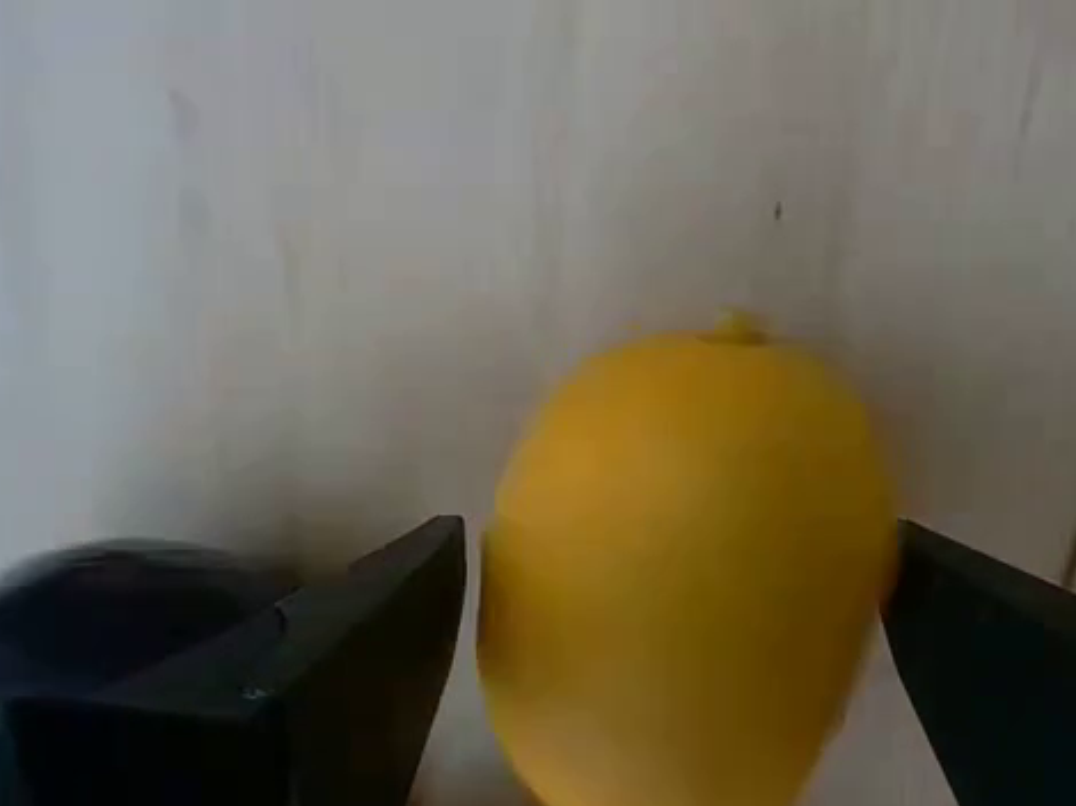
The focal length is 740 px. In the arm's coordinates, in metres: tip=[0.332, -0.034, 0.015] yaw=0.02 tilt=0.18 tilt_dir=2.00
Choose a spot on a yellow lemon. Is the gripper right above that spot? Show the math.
Yellow lemon: at (685, 575)
Spot straight below the gripper: (679, 549)
Gap right in the picture ≈ 0.000 m
Gap up in the picture ≈ 0.005 m (as if seen from straight overhead; perspective puts the point's pixel below the landing spot)
Picture right, in the arm's axes = (cos(yaw), sin(yaw)) = (cos(0.02), sin(0.02)) = (1.000, 0.020)
Picture up, in the arm's axes = (-sin(yaw), cos(yaw)) = (-0.020, 1.000)
Move = gap right · picture right + gap up · picture up = 0.000 · (1.000, 0.020) + 0.005 · (-0.020, 1.000) = (0.000, 0.005) m
Target = tip + move = (0.332, -0.034) + (0.000, 0.005) = (0.332, -0.029) m
Distance to move = √(0.000² + 0.005²) = 0.005 m
Lined up (within 0.02 m)? 0.005 < 0.02, so yes
